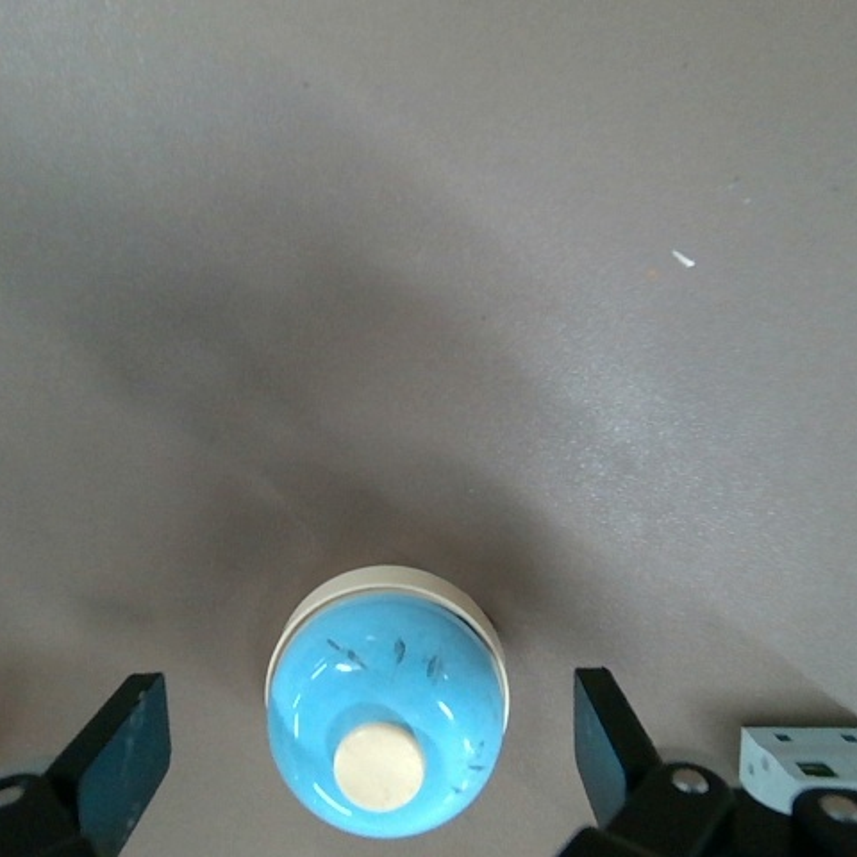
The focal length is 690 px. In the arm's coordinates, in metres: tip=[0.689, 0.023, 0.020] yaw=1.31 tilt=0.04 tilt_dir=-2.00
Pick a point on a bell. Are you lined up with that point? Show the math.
Bell: at (384, 720)
Spot straight below the gripper: (370, 682)
Error right in the picture ≈ 0.004 m
Error up in the picture ≈ -0.002 m
Picture right, in the arm's axes = (cos(yaw), sin(yaw)) = (cos(1.31), sin(1.31)) = (0.258, 0.966)
Picture up, in the arm's axes = (-sin(yaw), cos(yaw)) = (-0.966, 0.258)
Move = error right × picture right + error up × picture up = 0.004 × (0.258, 0.966) + (-0.002) × (-0.966, 0.258) = (0.003, 0.003) m
Target = tip + move = (0.689, 0.023) + (0.003, 0.003) = (0.692, 0.026) m
Length of the move = √(0.003² + 0.003²) = 0.004 m
Lined up (within 0.02 m)? 0.004 < 0.02, so yes
